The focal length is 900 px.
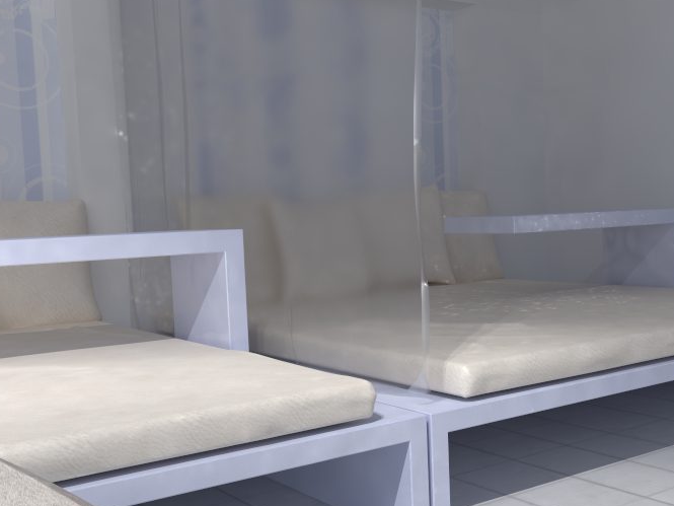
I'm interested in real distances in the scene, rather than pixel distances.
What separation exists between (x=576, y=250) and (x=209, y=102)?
275 cm

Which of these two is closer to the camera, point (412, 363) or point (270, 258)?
point (412, 363)

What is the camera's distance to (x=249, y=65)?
2.80m

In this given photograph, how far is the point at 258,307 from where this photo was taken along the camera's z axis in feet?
9.41

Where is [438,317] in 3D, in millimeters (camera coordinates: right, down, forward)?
(363, 232, 3194)

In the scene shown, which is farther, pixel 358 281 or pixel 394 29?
pixel 358 281

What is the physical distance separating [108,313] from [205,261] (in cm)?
111

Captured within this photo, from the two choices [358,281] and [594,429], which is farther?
[594,429]

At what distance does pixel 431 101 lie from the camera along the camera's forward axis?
16.3 ft

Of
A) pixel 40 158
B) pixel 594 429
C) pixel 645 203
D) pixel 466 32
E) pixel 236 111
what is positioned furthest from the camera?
pixel 466 32

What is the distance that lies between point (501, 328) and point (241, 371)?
91 centimetres

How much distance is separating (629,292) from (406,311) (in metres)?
1.88

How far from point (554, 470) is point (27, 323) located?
6.67ft

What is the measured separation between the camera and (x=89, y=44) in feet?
12.3

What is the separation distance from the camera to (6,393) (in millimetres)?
2059

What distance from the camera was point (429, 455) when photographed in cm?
215

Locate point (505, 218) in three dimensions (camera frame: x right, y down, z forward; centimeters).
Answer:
(65, -13, 343)

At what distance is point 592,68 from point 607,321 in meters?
2.40

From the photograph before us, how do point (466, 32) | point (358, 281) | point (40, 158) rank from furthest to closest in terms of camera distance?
point (466, 32) → point (40, 158) → point (358, 281)

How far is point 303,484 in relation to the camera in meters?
2.54

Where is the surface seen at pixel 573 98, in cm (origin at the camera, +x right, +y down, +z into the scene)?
(132, -86, 501)

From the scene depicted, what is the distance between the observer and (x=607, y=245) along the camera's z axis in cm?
427

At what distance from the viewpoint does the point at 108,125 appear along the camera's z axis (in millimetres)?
3784
